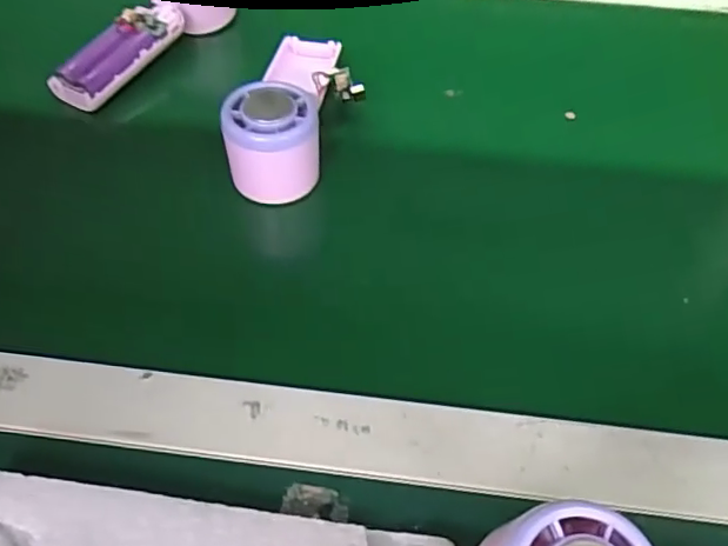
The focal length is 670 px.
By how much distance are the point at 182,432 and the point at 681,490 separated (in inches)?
9.27

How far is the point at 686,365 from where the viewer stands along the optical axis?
2.484ft

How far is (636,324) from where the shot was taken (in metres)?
0.77

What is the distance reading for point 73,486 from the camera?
0.956ft

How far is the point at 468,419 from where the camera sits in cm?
32.7

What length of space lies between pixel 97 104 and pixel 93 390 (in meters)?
0.23

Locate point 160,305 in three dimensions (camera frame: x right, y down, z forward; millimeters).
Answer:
(-155, 25, 514)

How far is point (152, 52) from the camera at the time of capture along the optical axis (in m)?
0.49

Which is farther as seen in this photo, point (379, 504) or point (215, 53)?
point (215, 53)

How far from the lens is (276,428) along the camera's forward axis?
32.5cm

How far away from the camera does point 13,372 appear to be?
0.34 metres

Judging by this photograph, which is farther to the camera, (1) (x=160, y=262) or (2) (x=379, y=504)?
(1) (x=160, y=262)

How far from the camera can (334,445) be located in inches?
12.61

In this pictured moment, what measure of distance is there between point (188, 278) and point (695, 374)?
0.57m

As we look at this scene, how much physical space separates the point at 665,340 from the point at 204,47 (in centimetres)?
57.9

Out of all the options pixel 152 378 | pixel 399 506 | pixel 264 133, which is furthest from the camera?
pixel 264 133

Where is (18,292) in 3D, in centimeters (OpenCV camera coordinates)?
(-23.1, 1.3, 45.0)

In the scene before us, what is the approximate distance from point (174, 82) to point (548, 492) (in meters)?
0.41

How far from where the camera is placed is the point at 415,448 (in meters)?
0.32

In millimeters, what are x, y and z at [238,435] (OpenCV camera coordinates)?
(-60, 78, 321)

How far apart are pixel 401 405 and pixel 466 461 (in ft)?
0.14

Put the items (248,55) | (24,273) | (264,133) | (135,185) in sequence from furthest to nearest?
(248,55) → (135,185) → (24,273) → (264,133)
